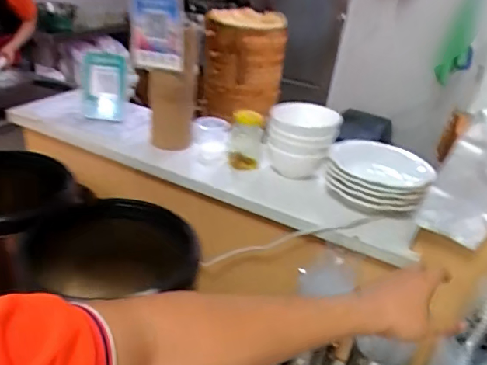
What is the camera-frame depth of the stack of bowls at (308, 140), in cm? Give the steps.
Edges: (304, 102), (304, 179)
True size across the view ≈ 16.2 cm
Size in the image = 179 − 102 = 77 px
Focal length ≈ 450 px
Depth = focal length × true size / size in the image = 450 × 16.2 / 77 = 94.7 cm
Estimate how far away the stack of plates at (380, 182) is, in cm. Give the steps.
Edges: (325, 162), (431, 186)
True size across the view ≈ 21.4 cm
Size in the image = √((431 − 325)² + (186 − 162)²) = 109 px
Depth = focal length × true size / size in the image = 450 × 21.4 / 109 = 88.3 cm
